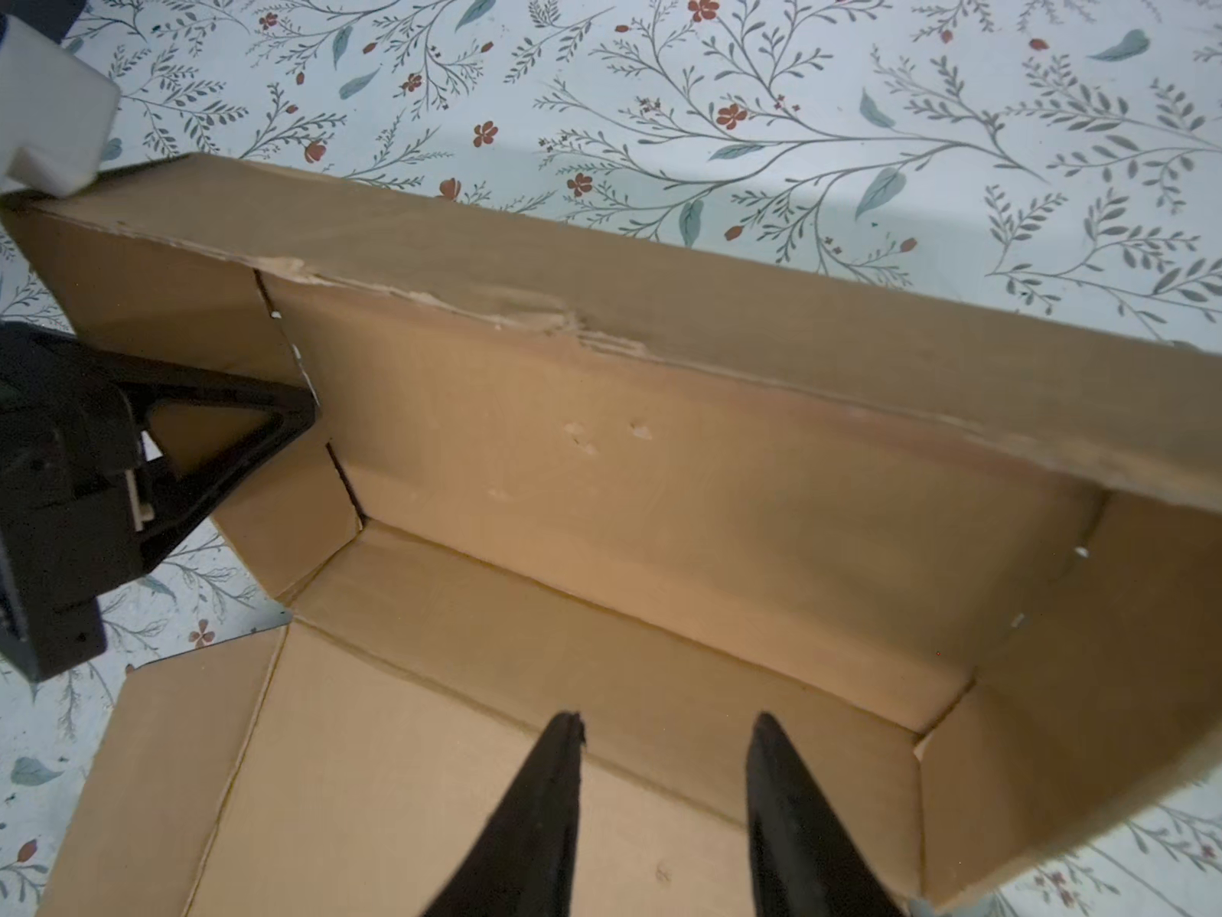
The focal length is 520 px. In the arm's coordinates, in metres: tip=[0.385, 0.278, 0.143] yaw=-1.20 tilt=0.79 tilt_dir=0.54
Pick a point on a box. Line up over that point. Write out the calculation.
Box: at (667, 489)
Spot straight below the gripper: (706, 676)
Gap right in the image ≈ -0.008 m
Gap up in the image ≈ 0.058 m
Image right, in the arm's axes = (cos(yaw), sin(yaw)) = (cos(-1.20), sin(-1.20)) = (0.362, -0.932)
Image up, in the arm's axes = (-sin(yaw), cos(yaw)) = (0.932, 0.362)
Move = gap right * image right + gap up * image up = -0.008 * (0.362, -0.932) + 0.058 * (0.932, 0.362) = (0.051, 0.028) m
New position = tip + move = (0.385, 0.278) + (0.051, 0.028) = (0.436, 0.306) m
Length of the move = sqrt(0.051^2 + 0.028^2) = 0.058 m
Lined up to begin with (within 0.02 m)? 0.058 >= 0.02, so no
